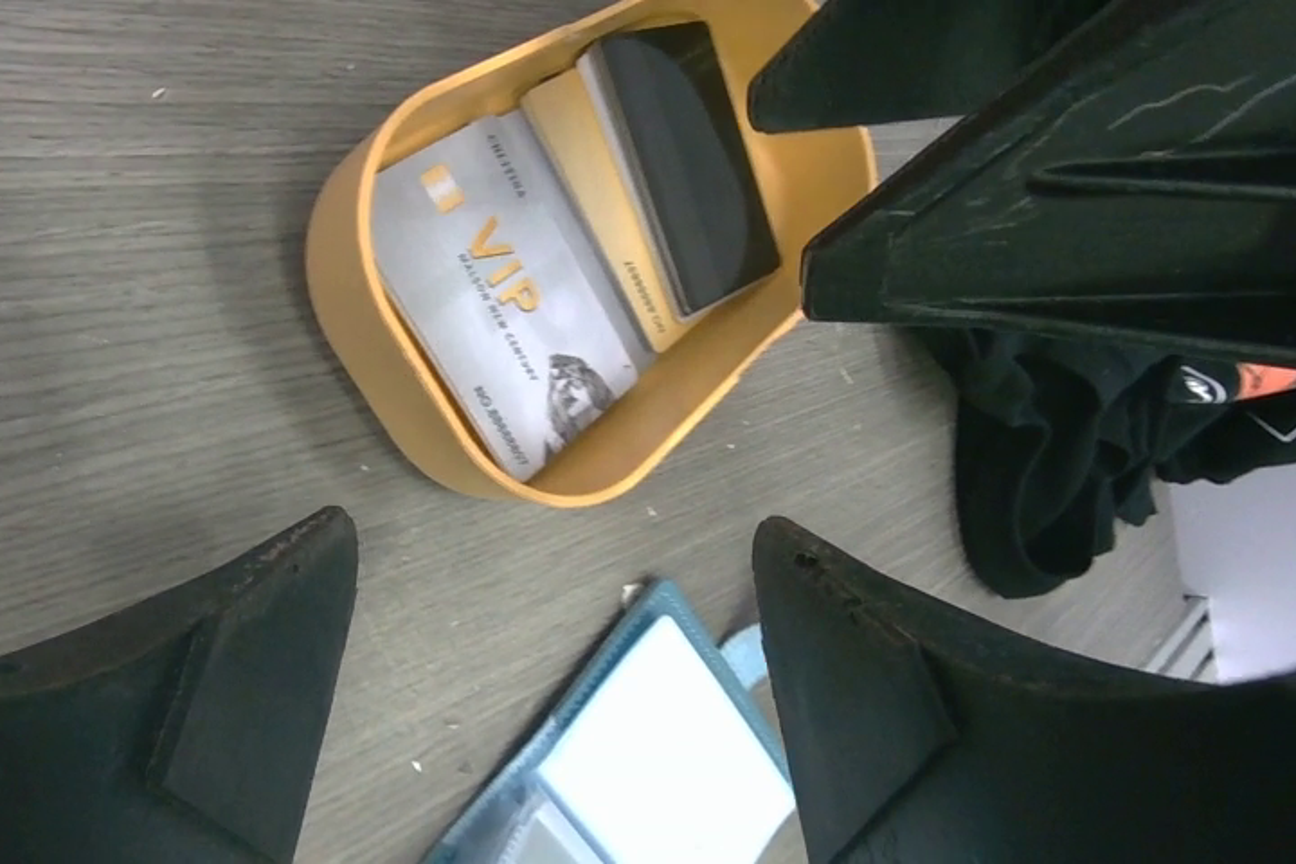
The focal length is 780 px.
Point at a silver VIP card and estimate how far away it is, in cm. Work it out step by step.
Position in the image: (499, 283)
Endpoints: (425, 149), (579, 430)
Span in pixels = √((579 − 425)² + (430 − 149)²) = 320 px
Real span ≈ 8.4 cm
Depth = focal length × real span ÷ span in pixels = 780 × 8.4 ÷ 320 = 20.5 cm
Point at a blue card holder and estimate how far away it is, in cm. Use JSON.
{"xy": [657, 603], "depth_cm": 24.4}
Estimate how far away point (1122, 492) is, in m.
0.429
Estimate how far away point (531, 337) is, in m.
0.212
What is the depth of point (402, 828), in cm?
19.7
